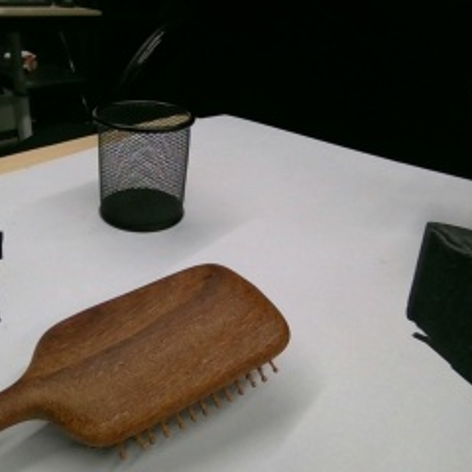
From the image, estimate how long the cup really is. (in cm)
approximately 12.4 centimetres
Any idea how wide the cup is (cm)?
approximately 7.8 centimetres
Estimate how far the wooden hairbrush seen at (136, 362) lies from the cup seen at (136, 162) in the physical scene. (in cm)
approximately 20.0 centimetres
